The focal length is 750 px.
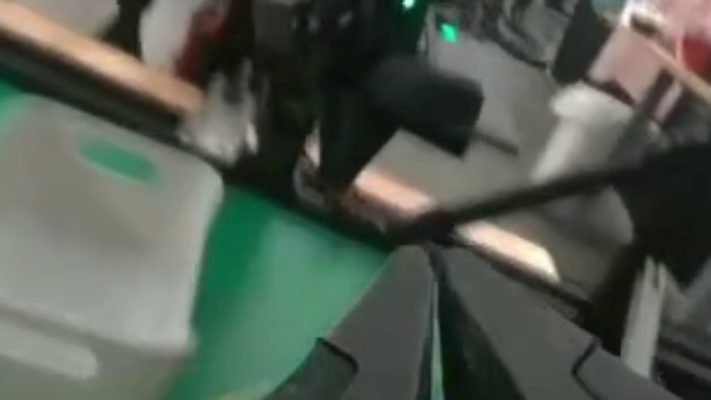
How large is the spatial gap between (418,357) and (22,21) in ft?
2.540

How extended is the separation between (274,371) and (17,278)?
168 millimetres

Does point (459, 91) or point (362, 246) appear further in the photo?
point (362, 246)

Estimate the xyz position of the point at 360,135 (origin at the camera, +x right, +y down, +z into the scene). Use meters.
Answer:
(0.003, -0.043, 0.491)

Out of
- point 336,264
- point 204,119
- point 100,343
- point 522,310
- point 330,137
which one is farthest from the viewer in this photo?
point 204,119

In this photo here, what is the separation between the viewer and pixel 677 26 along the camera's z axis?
323.5 cm

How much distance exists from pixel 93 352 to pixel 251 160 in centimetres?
35.6

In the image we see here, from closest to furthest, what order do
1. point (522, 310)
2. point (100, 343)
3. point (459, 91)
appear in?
point (522, 310), point (100, 343), point (459, 91)

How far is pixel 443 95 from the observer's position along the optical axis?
438 mm

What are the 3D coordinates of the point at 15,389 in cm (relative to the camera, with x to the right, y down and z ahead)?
(-15.8, 8.8, 35.6)

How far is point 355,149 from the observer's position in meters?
0.497

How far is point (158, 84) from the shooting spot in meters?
0.774

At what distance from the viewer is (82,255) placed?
1.631ft

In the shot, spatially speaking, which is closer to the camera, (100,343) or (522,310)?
(522,310)

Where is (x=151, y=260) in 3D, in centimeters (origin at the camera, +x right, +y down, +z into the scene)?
(-14.0, 4.1, 52.4)

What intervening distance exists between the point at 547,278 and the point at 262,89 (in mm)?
363

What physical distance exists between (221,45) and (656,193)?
57.2cm

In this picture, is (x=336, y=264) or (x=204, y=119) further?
(x=204, y=119)

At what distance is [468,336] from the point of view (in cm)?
8.5

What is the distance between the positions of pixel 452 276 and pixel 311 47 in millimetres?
377

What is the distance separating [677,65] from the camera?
8.514ft

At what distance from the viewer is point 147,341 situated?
34.7 centimetres

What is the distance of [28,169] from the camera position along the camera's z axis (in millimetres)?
493
